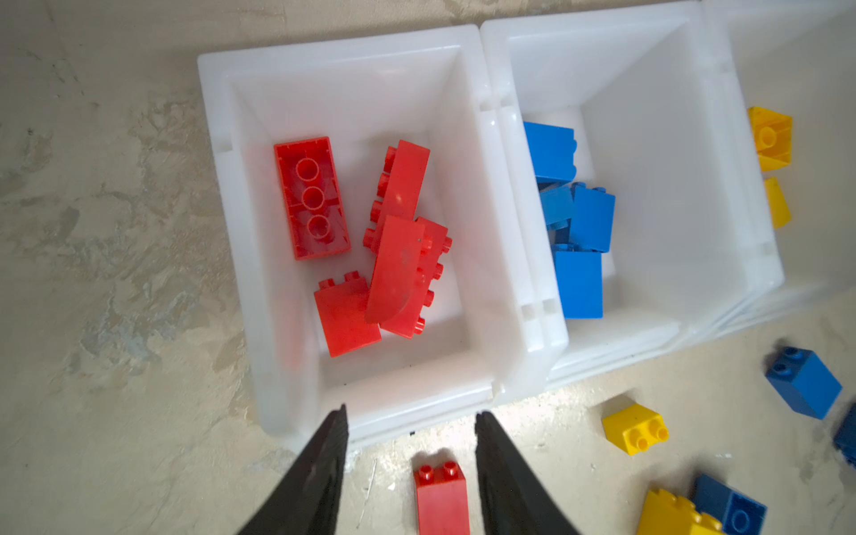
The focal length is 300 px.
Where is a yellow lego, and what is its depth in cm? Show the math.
Position in the image: (634, 428)
Opposite edges: (609, 441), (661, 418)
Apparent size = √((661 - 609)² + (441 - 418)²) = 57 px
Actual size ≈ 3.6 cm
Depth = focal length × actual size / apparent size = 300 × 3.6 / 57 = 18.9 cm
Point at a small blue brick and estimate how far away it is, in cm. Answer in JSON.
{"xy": [738, 511], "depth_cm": 20.5}
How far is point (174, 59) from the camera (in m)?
0.188
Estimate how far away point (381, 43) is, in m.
0.129
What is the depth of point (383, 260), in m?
0.137
